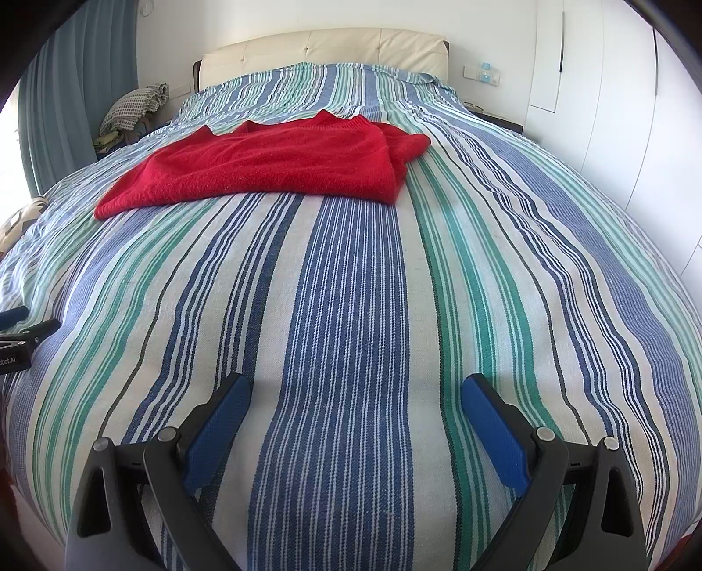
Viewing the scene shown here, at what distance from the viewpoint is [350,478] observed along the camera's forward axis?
0.237ft

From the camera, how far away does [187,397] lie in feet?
0.289

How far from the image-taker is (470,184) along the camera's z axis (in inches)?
8.32

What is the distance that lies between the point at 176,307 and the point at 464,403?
13.5 cm

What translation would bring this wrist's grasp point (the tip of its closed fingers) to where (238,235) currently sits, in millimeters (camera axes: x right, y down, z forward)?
(-71, -75, 21)

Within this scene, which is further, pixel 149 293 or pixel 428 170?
pixel 428 170

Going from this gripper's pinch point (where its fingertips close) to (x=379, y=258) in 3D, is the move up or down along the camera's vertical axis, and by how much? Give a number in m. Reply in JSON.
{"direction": "up", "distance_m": 0.057}

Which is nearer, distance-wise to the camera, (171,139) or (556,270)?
(556,270)

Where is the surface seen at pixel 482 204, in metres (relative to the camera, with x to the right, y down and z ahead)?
(0.102, -0.075, 0.187)

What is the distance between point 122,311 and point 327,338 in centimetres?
11.7

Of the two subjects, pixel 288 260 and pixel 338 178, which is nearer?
pixel 288 260

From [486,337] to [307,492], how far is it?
0.305 ft

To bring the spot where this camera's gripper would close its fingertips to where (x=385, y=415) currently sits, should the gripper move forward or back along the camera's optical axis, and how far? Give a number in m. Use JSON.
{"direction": "back", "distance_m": 0.041}

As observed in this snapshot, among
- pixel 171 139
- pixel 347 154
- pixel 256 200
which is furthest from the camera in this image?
pixel 171 139

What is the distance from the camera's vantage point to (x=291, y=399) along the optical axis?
0.302ft

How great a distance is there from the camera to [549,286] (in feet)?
0.408

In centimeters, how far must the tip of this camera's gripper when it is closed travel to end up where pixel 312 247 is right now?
7.0

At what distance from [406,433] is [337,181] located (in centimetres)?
16.8

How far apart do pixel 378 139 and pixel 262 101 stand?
3.818ft

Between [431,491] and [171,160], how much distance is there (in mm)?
343

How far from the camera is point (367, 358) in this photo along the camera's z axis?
4.01 inches

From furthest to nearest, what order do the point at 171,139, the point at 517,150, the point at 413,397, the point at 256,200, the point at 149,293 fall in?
the point at 171,139 > the point at 517,150 > the point at 256,200 > the point at 149,293 > the point at 413,397

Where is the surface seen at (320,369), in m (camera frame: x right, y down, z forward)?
(-0.013, 0.026, 0.099)

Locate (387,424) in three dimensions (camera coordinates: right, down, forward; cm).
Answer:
(1.1, 4.3, 8.6)

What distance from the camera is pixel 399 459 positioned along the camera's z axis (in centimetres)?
7.6

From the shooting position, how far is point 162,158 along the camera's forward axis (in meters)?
0.222

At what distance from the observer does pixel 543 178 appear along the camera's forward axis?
235mm
